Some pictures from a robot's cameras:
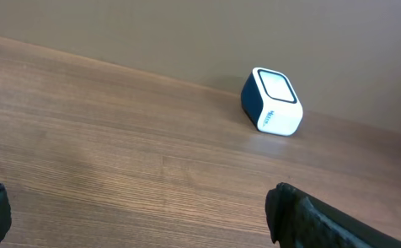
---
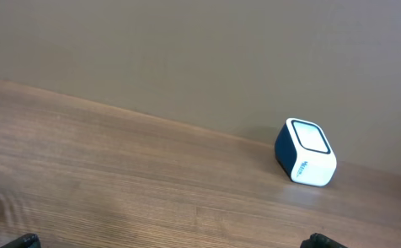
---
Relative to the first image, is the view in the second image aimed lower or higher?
Higher.
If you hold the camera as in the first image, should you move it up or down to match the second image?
Up.
